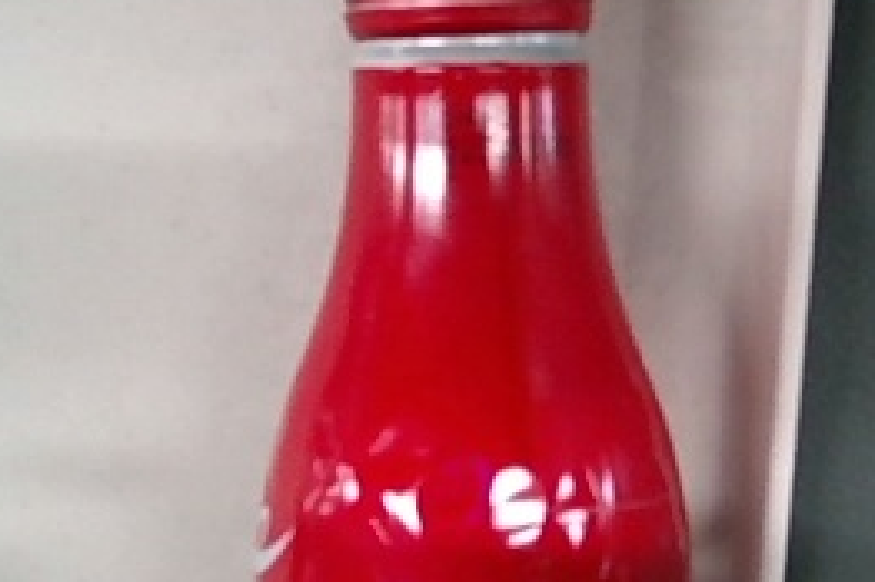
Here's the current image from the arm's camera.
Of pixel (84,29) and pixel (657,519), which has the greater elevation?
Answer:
pixel (657,519)
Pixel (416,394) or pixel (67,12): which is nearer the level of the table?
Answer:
pixel (67,12)
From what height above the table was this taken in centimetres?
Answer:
18.0 cm
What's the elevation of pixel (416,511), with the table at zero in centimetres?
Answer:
4.7 cm
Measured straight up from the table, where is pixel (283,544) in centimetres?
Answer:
4.1 cm
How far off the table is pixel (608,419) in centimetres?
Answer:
3.9 cm
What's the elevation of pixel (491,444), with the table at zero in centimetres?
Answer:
4.5 cm
